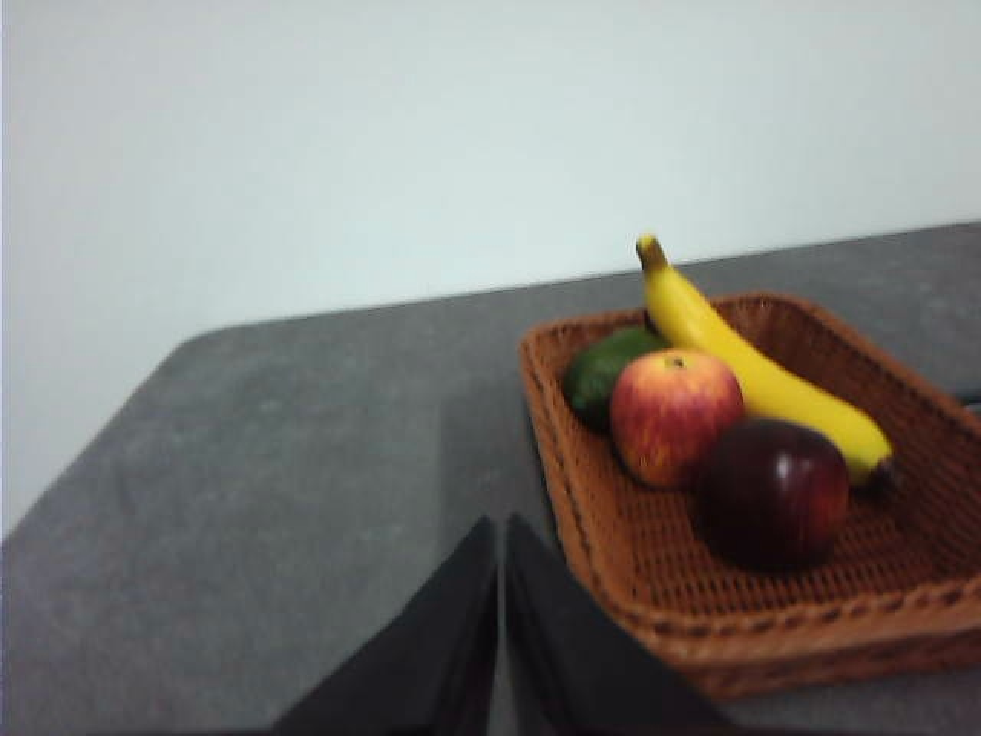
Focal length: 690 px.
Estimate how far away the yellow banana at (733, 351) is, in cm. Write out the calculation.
Real size: about 17.8 cm
Endpoints: (643, 276), (876, 471)
Size in the image = sqrt((876 - 643)^2 + (471 - 276)^2) = 304 px
Distance from the camera = focal length * real size / size in the image = 690 * 17.8 / 304 = 40.4 cm
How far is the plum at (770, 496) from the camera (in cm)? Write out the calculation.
Real size: about 6.5 cm
Endpoints: (749, 567), (793, 425)
Size in the image = sqrt((793 - 749)^2 + (567 - 425)^2) = 149 px
Distance from the camera = focal length * real size / size in the image = 690 * 6.5 / 149 = 30.1 cm
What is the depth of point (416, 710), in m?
0.070
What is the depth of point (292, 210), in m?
0.692
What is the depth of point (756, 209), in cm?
74.7
